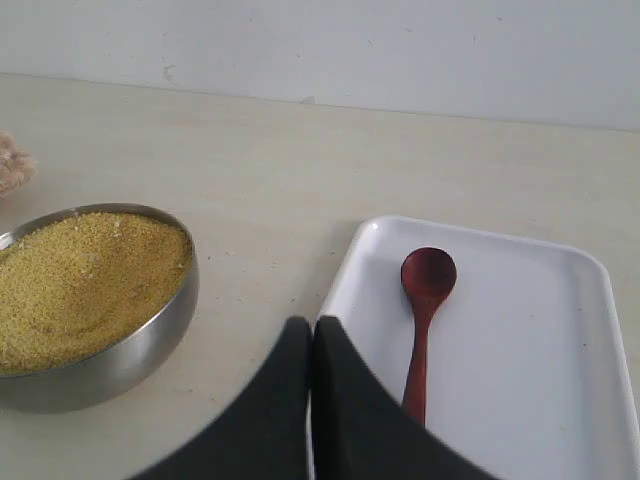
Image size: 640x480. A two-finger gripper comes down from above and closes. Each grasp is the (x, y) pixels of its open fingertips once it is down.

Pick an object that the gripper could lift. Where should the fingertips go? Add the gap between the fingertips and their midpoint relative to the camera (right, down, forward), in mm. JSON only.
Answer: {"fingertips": [[386, 272], [469, 286]], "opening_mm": 63, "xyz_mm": [85, 47, 383]}

